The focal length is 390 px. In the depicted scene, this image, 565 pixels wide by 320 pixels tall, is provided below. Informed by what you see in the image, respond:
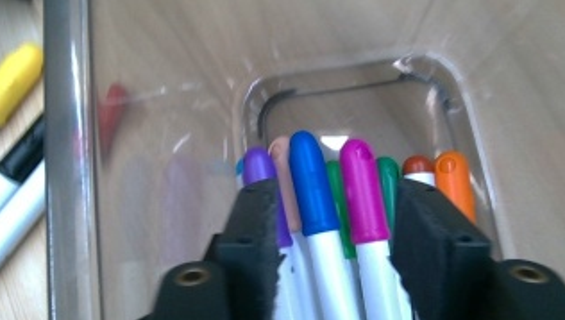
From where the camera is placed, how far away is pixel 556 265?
0.185 meters

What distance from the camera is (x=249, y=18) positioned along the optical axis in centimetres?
22.8

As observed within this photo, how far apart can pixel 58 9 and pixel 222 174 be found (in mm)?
129

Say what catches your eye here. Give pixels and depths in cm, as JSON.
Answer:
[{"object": "magenta-capped marker", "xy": [363, 202], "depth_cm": 16.9}, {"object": "blue-capped marker", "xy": [313, 202], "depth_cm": 17.0}]

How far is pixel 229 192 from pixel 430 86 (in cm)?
12.2

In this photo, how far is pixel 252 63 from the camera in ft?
0.725

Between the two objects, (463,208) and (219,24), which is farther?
(219,24)

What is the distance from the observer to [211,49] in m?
0.225

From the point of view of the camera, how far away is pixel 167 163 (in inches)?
8.26

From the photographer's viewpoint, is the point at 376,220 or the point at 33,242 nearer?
the point at 376,220

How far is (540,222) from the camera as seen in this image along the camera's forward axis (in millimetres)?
190

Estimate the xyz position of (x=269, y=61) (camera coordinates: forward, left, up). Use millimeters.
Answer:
(220, 7, 54)

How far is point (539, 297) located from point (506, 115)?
0.173 meters

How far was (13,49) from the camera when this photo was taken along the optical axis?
0.233 m

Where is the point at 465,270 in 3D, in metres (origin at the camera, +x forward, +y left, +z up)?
(0.068, -0.033, -0.020)

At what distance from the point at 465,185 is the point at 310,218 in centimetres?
7.7

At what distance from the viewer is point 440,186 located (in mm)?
179
